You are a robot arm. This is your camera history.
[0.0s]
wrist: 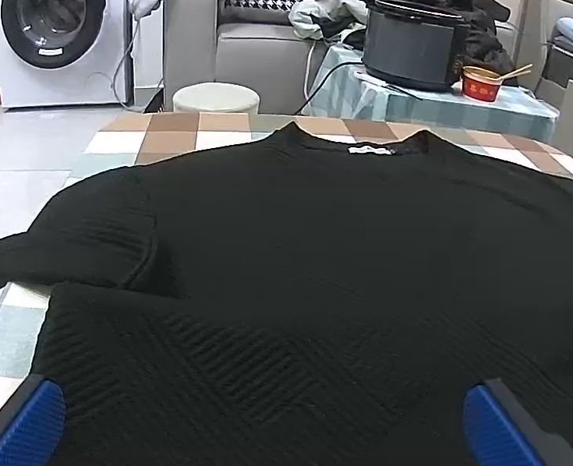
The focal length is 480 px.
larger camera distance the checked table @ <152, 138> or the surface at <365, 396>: checked table @ <152, 138>
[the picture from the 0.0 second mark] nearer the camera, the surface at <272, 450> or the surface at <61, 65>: surface at <272, 450>
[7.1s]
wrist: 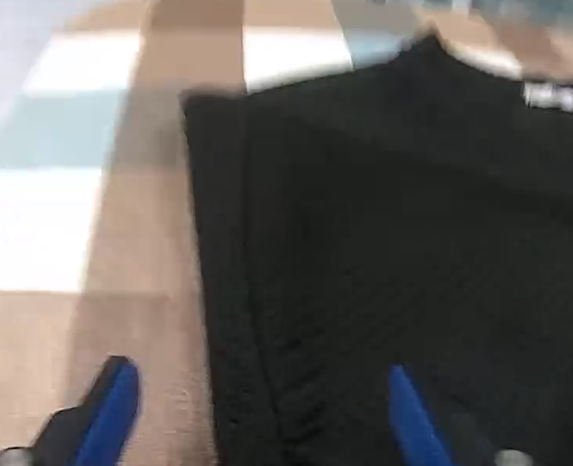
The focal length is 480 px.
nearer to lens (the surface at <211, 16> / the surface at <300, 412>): surface at <300, 412>
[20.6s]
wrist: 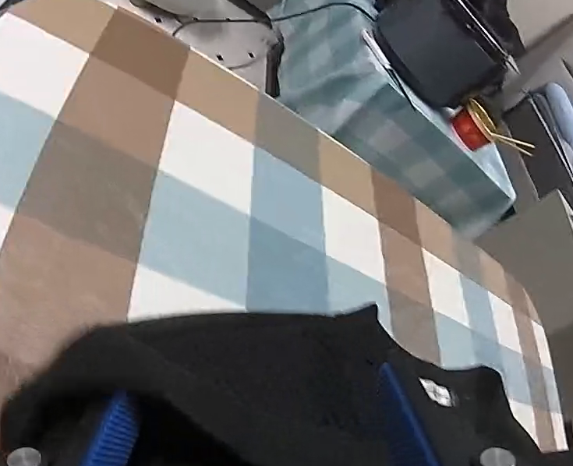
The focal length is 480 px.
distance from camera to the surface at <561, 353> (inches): 33.9
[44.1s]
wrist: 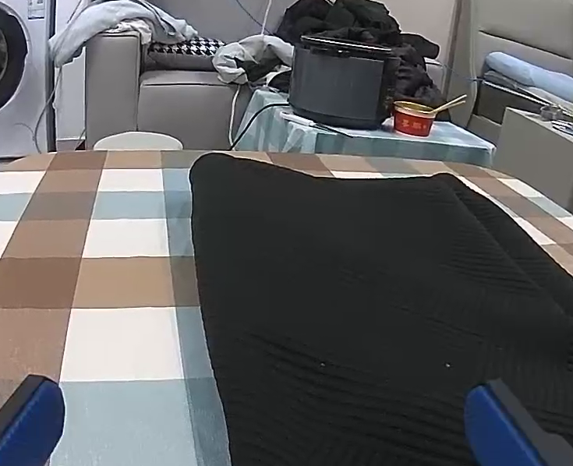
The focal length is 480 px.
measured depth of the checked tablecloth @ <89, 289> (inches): 13.6
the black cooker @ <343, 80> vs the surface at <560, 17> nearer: black cooker @ <343, 80>
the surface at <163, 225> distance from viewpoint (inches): 17.8
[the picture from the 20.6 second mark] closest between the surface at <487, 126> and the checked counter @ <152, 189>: checked counter @ <152, 189>
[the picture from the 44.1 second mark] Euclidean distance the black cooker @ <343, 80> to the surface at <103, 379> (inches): 50.1
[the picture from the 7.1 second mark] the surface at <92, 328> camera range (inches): 6.6
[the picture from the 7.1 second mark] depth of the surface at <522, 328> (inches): 6.9
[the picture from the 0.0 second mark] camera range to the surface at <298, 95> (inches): 77.8
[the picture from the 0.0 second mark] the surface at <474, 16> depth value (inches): 64.5
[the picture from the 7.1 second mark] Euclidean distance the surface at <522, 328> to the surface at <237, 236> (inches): 4.7
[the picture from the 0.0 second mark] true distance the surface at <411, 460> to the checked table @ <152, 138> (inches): 19.7
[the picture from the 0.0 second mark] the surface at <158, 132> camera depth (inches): 24.3
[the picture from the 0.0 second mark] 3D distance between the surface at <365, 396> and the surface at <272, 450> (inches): 2.5
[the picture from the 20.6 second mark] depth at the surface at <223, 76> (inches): 15.7
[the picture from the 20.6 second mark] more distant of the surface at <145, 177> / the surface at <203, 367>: surface at <145, 177>
